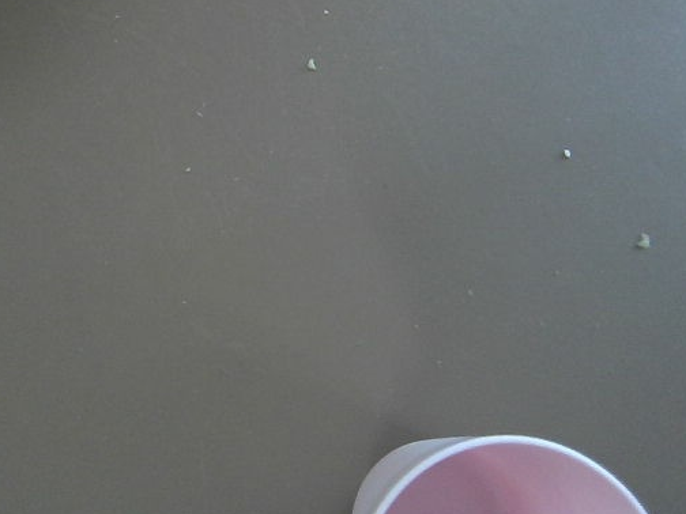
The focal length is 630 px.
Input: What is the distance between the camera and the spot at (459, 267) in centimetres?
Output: 25.3 centimeters
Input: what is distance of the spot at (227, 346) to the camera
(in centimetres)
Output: 23.4 centimeters
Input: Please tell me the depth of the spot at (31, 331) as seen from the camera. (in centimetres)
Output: 22.5 centimeters
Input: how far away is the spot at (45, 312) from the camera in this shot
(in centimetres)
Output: 22.7 centimeters
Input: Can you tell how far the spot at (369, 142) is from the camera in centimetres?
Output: 25.7 centimeters
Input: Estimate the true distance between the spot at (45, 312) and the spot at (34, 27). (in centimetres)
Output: 11.4 centimeters
